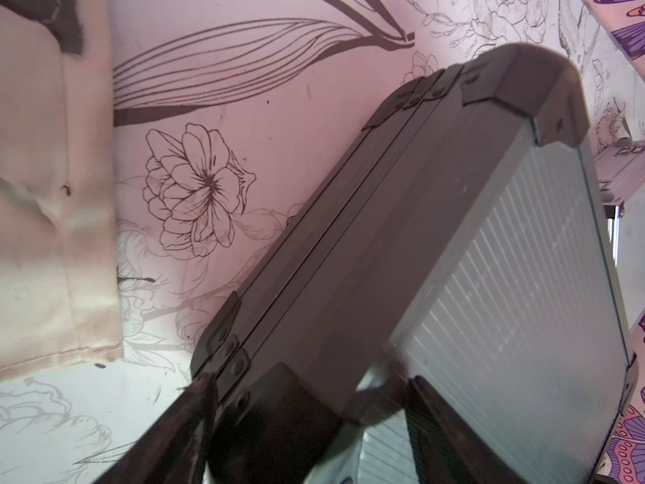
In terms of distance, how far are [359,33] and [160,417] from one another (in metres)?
0.207

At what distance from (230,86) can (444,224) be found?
0.123 metres

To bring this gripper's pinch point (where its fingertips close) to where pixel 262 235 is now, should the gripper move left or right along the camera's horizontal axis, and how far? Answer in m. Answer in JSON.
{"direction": "left", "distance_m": 0.033}

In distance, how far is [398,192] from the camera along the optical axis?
4.41 inches

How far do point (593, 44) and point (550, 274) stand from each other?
0.358 m

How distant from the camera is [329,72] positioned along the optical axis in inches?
6.53

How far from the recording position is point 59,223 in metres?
0.110

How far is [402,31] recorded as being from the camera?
188mm

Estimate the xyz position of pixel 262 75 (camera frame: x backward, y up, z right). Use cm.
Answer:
(-14.7, 8.6, -3.3)

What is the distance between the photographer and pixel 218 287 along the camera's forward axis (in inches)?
6.05

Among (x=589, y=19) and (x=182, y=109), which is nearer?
(x=182, y=109)

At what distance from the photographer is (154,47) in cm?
12.1

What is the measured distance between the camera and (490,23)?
23.2 centimetres

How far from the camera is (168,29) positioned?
0.122 metres

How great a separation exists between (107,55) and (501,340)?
0.213 m

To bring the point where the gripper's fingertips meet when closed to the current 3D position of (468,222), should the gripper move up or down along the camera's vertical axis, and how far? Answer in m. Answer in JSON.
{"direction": "up", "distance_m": 0.056}

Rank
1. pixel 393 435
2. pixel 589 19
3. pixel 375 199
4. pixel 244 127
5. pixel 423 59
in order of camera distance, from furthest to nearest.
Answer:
1. pixel 589 19
2. pixel 423 59
3. pixel 244 127
4. pixel 375 199
5. pixel 393 435

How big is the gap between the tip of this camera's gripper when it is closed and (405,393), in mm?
33

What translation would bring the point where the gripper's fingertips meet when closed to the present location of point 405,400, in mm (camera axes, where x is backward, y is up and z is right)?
(-3, -4, 33)

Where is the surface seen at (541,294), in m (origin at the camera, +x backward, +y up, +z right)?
(-0.141, -0.024, 0.110)

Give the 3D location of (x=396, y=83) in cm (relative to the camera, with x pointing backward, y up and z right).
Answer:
(-19.3, 10.5, 5.2)

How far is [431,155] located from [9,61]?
16.0cm

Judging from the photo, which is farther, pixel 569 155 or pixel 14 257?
pixel 569 155

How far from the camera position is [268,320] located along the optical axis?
0.384ft

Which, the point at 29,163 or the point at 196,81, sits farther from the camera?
the point at 196,81

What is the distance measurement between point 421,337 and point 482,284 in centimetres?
3.6

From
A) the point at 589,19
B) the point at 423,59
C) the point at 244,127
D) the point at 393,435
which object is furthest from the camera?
the point at 589,19
